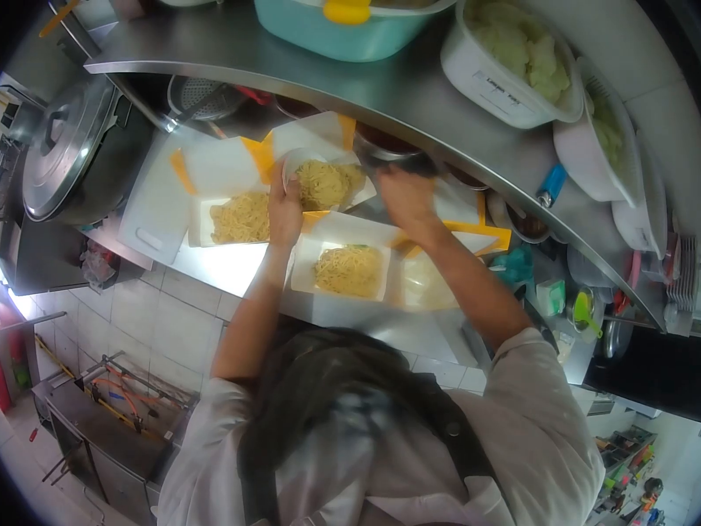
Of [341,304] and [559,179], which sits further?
[341,304]

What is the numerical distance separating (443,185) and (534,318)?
0.429m

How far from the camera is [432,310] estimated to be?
651 millimetres

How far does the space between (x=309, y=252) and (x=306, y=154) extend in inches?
8.36

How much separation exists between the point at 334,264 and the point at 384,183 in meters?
0.244

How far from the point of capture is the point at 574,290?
75.0 centimetres

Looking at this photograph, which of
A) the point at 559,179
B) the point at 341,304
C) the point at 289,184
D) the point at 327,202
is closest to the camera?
the point at 559,179

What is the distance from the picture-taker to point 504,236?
55.6cm

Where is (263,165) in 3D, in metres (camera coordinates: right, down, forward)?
(-0.167, -0.185, 0.471)

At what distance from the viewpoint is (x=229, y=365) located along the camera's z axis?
35.0 centimetres

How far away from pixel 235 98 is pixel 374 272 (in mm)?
551

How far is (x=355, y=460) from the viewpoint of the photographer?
18.1cm

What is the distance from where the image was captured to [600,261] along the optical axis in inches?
12.75

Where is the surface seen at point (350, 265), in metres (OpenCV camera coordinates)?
(0.000, 0.005, 0.591)

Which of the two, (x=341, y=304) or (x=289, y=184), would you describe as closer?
(x=289, y=184)

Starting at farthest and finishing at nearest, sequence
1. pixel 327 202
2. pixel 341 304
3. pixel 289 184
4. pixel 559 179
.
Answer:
1. pixel 341 304
2. pixel 327 202
3. pixel 289 184
4. pixel 559 179

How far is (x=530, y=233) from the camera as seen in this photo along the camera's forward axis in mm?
599

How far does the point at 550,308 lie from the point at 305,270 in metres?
0.740

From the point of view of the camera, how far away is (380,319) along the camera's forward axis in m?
0.637

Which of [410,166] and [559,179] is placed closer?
[559,179]

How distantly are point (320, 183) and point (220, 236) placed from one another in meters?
0.255

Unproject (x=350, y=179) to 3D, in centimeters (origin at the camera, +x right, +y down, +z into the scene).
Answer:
(-0.1, -18.1, 56.9)

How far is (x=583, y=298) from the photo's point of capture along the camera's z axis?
27.81 inches
